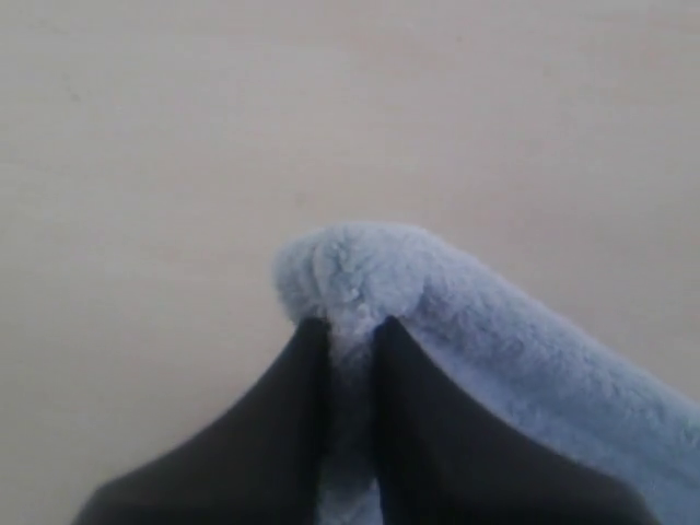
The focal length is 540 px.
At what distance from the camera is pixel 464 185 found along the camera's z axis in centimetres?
27.1

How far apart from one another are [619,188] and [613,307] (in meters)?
0.064

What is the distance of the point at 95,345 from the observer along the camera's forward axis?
0.793 ft

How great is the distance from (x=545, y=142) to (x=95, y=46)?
10.36 inches

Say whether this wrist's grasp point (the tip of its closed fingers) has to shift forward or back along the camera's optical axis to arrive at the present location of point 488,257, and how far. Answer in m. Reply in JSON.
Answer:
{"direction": "forward", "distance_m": 0.134}

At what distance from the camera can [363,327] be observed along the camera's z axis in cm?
12.1

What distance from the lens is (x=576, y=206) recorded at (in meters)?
0.264

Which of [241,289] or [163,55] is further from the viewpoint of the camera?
[163,55]

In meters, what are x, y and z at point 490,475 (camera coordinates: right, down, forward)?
(0.015, 0.026, 0.059)

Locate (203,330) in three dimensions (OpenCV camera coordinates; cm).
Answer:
(-6.5, 4.2, 24.3)

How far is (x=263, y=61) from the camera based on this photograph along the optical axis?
31.4 centimetres

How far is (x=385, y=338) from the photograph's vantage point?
10.3cm

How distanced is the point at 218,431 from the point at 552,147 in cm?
25.3

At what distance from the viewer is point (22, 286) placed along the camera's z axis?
0.255 meters

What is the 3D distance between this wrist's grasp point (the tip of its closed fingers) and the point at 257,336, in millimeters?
130

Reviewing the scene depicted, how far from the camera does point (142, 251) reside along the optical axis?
0.262 metres

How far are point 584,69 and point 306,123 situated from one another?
0.157m

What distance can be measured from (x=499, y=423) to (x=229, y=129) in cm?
24.9

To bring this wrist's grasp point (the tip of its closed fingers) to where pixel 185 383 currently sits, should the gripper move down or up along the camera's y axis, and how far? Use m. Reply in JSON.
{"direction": "down", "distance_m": 0.031}

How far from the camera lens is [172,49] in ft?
1.050

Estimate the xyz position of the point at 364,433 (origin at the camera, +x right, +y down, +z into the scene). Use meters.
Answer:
(0.004, 0.042, 0.115)

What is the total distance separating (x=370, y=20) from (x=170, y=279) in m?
0.193

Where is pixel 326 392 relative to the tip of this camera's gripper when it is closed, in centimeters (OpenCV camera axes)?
(-0.6, -0.2, -1.4)

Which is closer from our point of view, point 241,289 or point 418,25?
point 241,289

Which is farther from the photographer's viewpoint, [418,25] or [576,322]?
[418,25]

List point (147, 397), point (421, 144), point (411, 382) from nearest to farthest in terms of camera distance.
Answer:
point (411, 382) < point (147, 397) < point (421, 144)

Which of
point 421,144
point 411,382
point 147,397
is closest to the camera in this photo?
point 411,382
